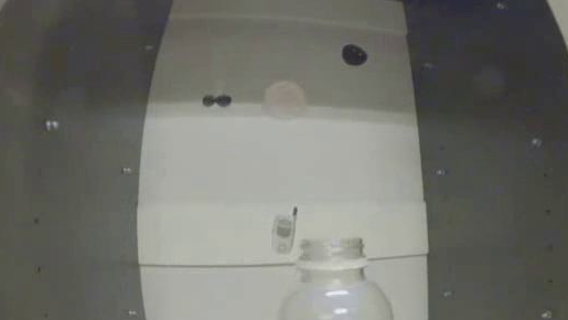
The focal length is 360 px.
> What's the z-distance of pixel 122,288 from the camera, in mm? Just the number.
299
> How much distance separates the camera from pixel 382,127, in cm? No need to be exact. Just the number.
45
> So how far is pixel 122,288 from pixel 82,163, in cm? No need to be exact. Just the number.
15
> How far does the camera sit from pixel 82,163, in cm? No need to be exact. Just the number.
24
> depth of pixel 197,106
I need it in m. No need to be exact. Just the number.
0.42
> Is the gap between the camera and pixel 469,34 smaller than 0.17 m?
No.
